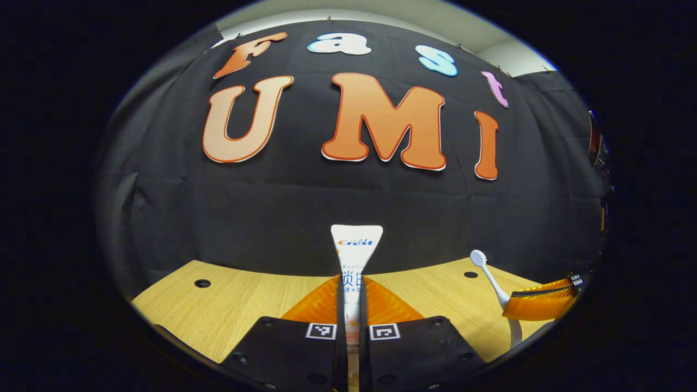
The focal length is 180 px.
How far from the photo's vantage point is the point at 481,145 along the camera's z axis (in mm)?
517

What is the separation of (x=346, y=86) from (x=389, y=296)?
567 millimetres

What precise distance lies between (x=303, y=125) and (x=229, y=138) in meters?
0.237

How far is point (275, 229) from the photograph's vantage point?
1.566ft

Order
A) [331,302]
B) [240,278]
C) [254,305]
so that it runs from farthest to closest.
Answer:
[240,278]
[254,305]
[331,302]

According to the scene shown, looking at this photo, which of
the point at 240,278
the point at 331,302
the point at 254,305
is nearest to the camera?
the point at 331,302

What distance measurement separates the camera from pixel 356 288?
11.3 centimetres

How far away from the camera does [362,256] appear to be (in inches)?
5.53

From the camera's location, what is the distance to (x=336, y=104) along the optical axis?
432mm

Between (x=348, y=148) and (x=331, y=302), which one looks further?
(x=348, y=148)

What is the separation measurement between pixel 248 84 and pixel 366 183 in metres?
0.549

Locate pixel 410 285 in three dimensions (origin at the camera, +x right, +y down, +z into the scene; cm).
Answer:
(20.2, 31.6, 47.7)

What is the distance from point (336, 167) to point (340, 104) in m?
0.214

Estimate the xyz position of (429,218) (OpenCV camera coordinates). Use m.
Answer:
(0.273, 0.073, 0.537)

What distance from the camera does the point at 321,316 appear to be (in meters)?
0.076

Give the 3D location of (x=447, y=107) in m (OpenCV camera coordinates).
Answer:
(0.357, -0.377, 0.472)

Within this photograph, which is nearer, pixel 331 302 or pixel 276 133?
pixel 331 302

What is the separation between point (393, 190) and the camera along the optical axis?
1.643ft

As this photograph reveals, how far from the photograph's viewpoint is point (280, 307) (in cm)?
33.7

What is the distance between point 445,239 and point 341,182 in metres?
0.451

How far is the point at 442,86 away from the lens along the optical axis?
45.4 centimetres

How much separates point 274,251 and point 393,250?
38.6cm

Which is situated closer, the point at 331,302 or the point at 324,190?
the point at 331,302
